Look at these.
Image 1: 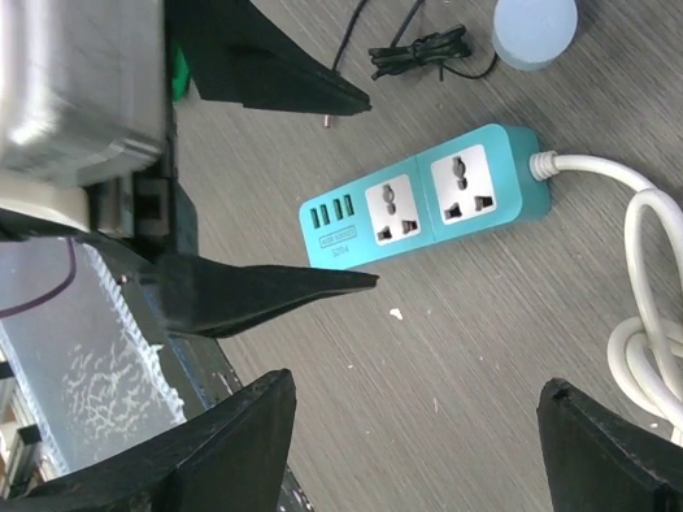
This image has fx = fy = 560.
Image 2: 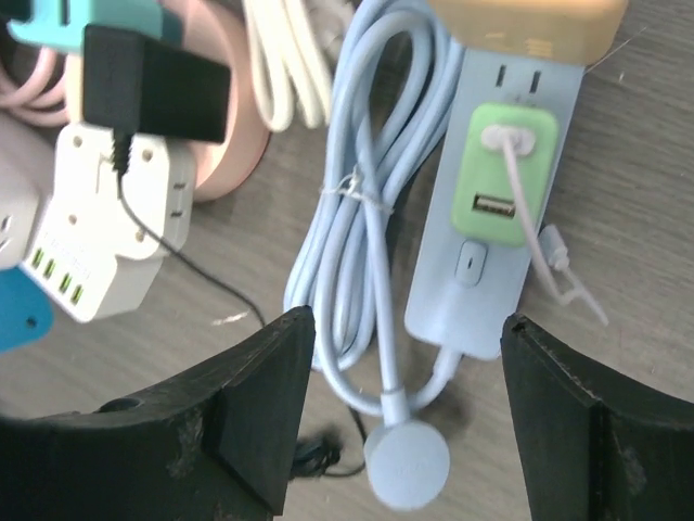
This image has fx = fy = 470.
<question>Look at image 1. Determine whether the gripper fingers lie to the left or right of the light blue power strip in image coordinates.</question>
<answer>Left.</answer>
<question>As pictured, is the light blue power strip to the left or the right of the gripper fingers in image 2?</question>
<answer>Left.</answer>
